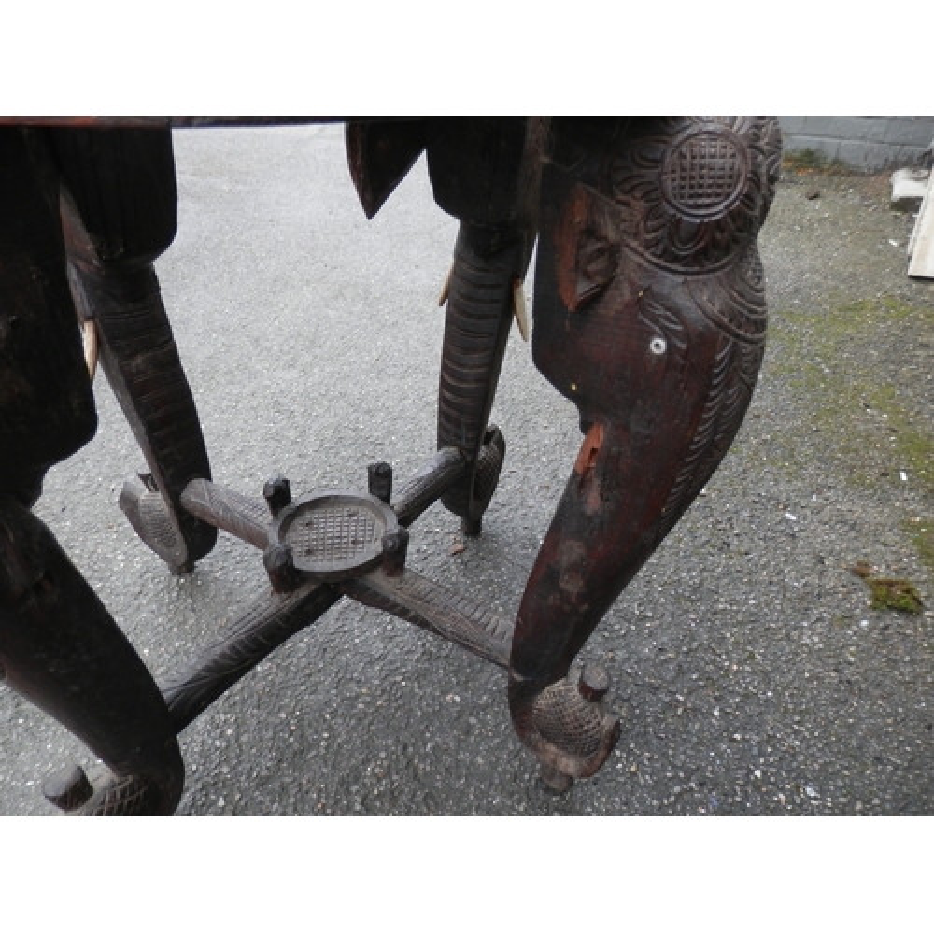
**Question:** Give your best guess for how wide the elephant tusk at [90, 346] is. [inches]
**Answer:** 0.5 in

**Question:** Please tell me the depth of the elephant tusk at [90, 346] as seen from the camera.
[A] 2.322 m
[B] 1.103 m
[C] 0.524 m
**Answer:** B

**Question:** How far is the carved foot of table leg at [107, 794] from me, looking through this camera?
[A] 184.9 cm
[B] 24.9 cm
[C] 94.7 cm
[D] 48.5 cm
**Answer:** C

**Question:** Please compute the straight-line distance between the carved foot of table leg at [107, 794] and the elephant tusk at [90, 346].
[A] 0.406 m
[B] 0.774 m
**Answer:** A

